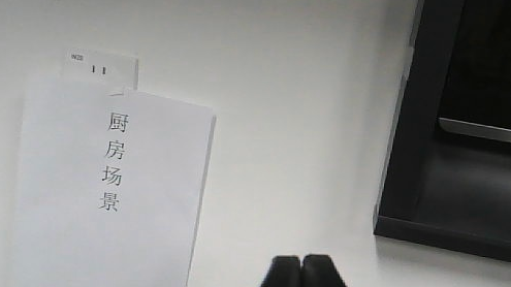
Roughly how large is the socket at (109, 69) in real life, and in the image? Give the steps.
Physical size: about 8.6 cm
Endpoints: (63, 61), (137, 74)
Apparent size = sqrt((137 - 63)^2 + (74 - 61)^2) = 75 px
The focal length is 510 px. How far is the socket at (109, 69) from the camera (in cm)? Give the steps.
Depth = focal length * physical size / apparent size = 510 * 8.6 / 75 = 58.5 cm
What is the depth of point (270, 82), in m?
0.567
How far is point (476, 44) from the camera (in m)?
0.520
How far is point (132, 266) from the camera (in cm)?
62.0
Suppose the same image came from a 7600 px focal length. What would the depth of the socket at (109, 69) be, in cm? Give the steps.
Depth = focal length * physical size / apparent size = 7600 * 8.6 / 75 = 871.5 cm
